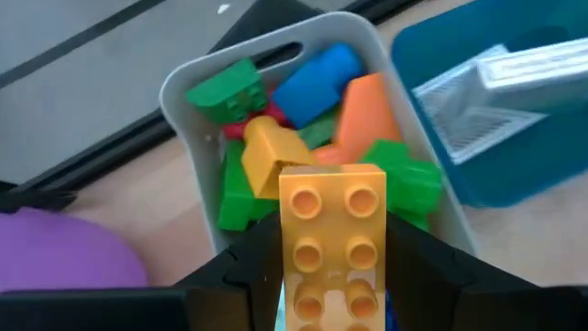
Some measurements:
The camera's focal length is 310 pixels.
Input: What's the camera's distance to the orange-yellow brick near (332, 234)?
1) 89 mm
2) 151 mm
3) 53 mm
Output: 1)
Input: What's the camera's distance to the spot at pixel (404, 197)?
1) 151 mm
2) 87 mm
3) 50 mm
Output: 1)
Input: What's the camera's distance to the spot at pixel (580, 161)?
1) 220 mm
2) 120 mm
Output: 1)
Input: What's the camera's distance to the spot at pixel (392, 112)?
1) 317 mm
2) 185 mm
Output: 2)
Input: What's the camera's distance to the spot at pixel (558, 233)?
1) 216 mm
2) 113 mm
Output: 1)
